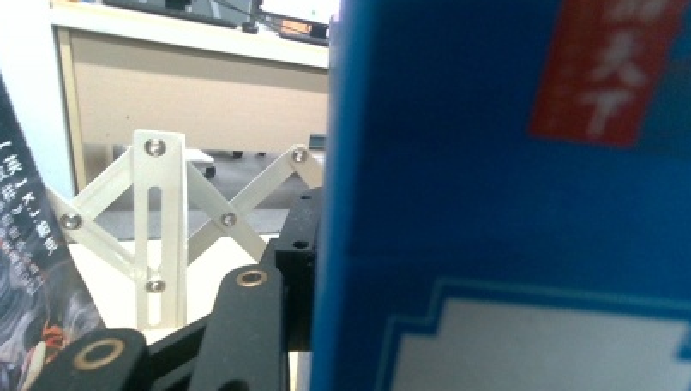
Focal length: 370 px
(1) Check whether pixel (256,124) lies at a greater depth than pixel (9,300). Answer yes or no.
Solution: Yes
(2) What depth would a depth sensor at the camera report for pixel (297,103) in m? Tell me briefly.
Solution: Looks like 1.469 metres.
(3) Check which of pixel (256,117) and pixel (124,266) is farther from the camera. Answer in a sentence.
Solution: My answer is pixel (256,117).
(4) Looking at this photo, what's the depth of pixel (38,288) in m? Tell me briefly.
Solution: Roughly 0.170 metres from the viewpoint.
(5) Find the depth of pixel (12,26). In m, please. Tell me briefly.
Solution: Depth: 1.030 metres.
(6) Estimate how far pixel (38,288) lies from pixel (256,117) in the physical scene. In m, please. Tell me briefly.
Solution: Just about 1.326 metres.
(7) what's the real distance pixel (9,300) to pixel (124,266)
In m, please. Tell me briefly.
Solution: About 0.064 metres, straight-line.
